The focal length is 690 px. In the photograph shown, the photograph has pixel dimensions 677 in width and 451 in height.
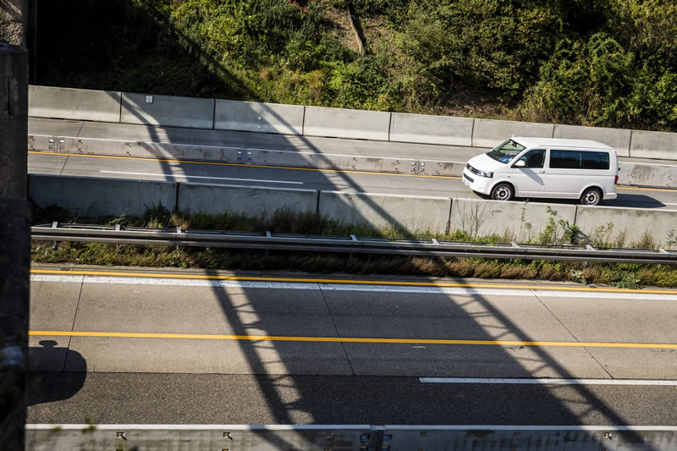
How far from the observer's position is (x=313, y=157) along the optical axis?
76.8ft

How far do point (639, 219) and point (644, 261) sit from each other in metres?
1.82

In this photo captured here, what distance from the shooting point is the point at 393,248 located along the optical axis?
552 inches

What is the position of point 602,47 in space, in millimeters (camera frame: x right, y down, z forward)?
(13083, -8820, 34406)

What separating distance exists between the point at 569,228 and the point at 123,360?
10.6 metres

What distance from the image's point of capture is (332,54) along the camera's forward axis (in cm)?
3322

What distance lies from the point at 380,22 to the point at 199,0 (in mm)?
9469

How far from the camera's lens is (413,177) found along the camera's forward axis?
23.6 metres

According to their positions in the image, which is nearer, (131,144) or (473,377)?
(473,377)

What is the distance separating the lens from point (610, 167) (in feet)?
66.6

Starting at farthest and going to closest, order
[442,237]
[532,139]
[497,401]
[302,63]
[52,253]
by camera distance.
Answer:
[302,63], [532,139], [442,237], [52,253], [497,401]

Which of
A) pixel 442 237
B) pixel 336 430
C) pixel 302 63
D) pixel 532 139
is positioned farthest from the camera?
pixel 302 63

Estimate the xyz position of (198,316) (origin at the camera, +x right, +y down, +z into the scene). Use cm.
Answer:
(-224, 146, 1109)

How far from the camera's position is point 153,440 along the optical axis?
237 inches

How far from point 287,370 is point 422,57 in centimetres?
2636

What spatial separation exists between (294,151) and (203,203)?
379 inches

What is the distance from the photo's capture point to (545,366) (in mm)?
10516

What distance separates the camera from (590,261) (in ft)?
48.4

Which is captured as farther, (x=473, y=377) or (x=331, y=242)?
(x=331, y=242)

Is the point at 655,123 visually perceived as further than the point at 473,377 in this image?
Yes

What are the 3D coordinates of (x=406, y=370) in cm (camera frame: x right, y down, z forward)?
(98, 209, 1001)

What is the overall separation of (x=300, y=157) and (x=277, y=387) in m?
15.0

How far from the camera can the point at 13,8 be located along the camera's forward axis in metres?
12.1
